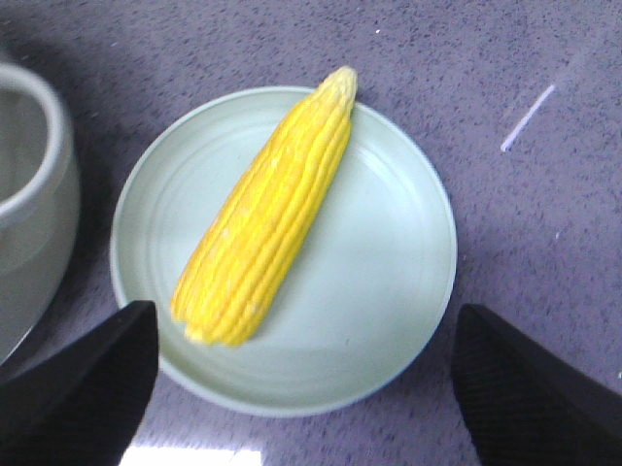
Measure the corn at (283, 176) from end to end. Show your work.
Physical size ≈ 17.8 cm
Endpoints: (199, 341), (340, 68)
Size in the image = √((340 - 199)² + (341 - 68)²) = 307 px
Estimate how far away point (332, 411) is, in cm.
27.8
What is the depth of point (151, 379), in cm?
11.4
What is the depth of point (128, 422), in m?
0.10
